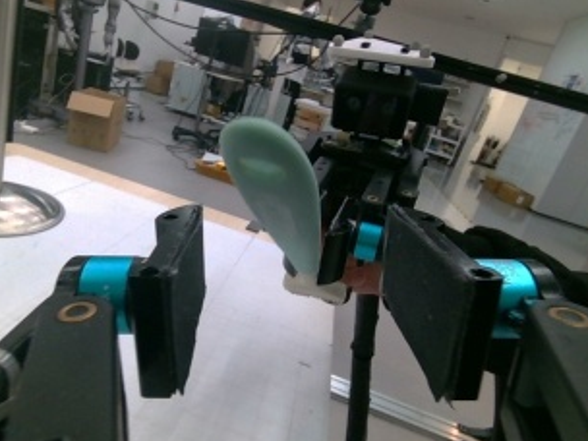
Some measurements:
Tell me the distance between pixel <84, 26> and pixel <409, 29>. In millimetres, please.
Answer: 3678 millimetres
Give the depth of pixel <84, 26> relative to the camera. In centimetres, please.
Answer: 307.4 centimetres
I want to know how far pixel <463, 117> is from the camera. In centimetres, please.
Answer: 509.3 centimetres
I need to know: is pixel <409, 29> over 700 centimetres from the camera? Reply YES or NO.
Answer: NO
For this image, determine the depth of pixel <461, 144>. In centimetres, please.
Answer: 513.2 centimetres
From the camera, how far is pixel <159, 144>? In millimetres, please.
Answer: 3392 millimetres
